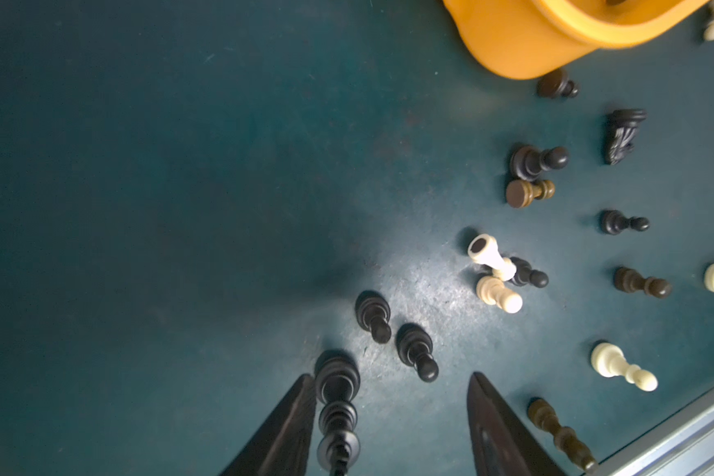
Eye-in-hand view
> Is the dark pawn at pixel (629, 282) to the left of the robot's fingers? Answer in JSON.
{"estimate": false}
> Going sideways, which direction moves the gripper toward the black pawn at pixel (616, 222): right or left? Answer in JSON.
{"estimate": "right"}
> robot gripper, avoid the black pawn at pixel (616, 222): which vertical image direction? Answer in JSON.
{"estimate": "down"}
